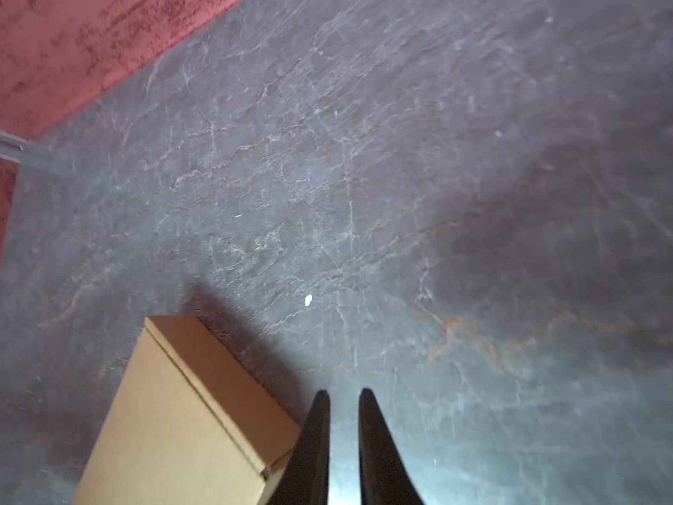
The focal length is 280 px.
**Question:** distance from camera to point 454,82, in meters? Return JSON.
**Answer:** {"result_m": 0.170}

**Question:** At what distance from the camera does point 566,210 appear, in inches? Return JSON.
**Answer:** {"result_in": 5.4}

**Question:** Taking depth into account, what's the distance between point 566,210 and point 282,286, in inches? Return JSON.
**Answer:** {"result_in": 6.9}

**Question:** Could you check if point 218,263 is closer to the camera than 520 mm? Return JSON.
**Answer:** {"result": true}

